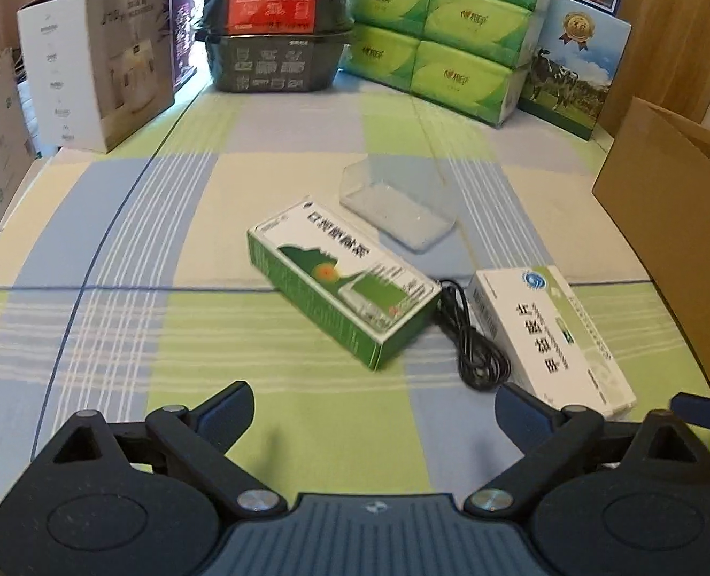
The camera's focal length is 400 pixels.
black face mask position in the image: not found
Distance (the surface at x=455, y=211, the surface at x=209, y=334): 8.7 inches
green box (x, y): x=344, y=300
